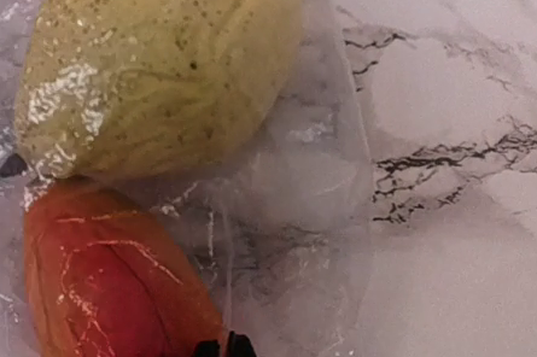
Suppose the lens faces north horizontally: is the cream speckled pear more to the west or east of the image centre?
West.
Would the red fruit at pixel column 121, row 305 be right of centre in a horizontally flipped copy of this image?
Yes.
Moving your eyes downward from the top of the picture, which do you hit first: the cream speckled pear or the red fruit at pixel column 121, row 305?
The cream speckled pear.
